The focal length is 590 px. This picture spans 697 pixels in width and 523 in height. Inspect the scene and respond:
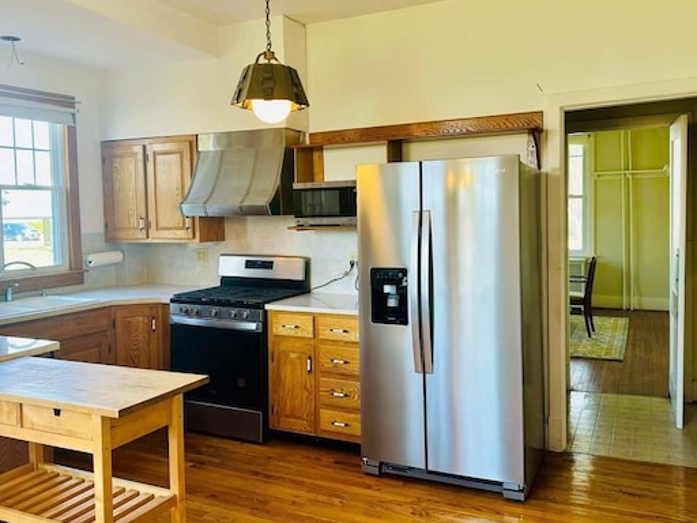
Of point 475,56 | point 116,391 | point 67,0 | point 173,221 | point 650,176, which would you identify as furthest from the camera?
point 650,176

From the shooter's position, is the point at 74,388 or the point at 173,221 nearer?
the point at 74,388

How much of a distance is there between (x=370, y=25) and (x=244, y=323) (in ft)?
6.95

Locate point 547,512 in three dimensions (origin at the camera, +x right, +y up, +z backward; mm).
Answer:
(957, -1204, -2924)

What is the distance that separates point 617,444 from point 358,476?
64.4 inches

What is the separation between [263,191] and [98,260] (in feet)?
4.89

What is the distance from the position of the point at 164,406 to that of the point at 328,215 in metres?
1.92

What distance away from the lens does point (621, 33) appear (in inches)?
130

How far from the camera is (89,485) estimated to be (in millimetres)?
2287

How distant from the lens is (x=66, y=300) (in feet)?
12.5

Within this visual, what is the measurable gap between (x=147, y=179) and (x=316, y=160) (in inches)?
51.2

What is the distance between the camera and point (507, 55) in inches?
140

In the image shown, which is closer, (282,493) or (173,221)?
(282,493)

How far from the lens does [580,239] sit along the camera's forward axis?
8.56 metres

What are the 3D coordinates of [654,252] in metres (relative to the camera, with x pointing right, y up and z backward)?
(4.12, 0.12, -8.08)

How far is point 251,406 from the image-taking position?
380 centimetres

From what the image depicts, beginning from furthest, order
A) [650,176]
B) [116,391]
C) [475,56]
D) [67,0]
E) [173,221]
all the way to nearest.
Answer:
1. [650,176]
2. [173,221]
3. [475,56]
4. [67,0]
5. [116,391]

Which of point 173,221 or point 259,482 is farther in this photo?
point 173,221

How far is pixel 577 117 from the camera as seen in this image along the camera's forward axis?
4487mm

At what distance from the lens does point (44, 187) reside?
4.14m

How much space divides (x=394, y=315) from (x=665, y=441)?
6.42 ft

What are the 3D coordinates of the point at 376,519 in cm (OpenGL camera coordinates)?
(13, -122, -288)

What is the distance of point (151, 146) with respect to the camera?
436 cm
